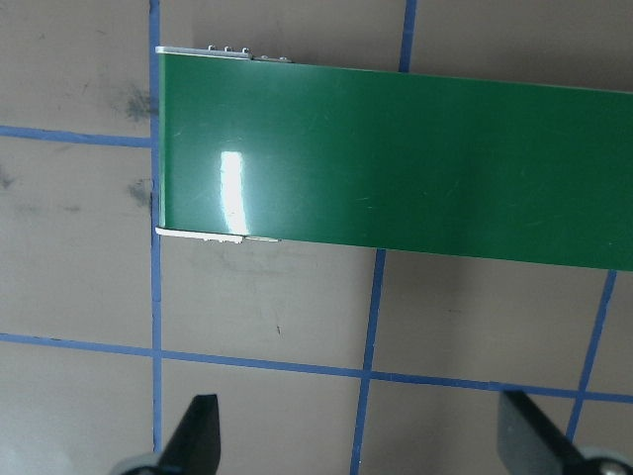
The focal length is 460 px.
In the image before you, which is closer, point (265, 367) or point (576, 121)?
point (576, 121)

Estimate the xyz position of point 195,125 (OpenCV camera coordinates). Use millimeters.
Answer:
(-108, -96, 392)

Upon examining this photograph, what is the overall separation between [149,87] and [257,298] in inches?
9.58

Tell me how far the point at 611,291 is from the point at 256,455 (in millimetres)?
442

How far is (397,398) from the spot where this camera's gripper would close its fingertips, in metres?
0.392

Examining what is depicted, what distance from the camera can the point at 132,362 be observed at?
530 mm

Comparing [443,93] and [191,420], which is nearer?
[191,420]

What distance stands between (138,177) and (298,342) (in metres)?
0.247

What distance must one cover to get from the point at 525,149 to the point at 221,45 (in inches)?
11.69

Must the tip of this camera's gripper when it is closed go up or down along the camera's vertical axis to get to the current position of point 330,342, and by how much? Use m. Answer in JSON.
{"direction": "down", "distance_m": 0.060}

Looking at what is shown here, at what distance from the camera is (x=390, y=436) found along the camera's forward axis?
537 millimetres

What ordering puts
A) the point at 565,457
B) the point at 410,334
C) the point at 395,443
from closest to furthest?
the point at 565,457
the point at 410,334
the point at 395,443

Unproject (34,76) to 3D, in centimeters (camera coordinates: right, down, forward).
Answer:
(-28.9, -16.1, 45.8)

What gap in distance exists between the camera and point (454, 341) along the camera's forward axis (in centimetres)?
50.3

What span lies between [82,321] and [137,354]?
0.073 metres

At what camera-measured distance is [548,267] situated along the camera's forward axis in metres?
0.478

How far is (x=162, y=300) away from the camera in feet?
1.671

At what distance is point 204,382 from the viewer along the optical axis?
0.532 meters

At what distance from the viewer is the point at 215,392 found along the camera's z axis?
0.534m

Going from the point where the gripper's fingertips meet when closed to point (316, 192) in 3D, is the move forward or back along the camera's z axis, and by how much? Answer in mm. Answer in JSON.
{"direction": "forward", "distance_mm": 239}

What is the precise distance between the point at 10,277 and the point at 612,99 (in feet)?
2.048

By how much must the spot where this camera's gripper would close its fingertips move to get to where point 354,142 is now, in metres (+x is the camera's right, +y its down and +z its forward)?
(0.017, -0.138, 0.228)

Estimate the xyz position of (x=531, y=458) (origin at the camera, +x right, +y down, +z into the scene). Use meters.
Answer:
(0.057, 0.060, 0.122)

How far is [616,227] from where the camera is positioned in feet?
1.294

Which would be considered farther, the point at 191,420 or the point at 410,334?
the point at 410,334

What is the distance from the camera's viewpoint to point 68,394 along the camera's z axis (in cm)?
54.5

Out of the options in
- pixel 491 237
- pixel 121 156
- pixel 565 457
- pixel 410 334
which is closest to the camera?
pixel 565 457
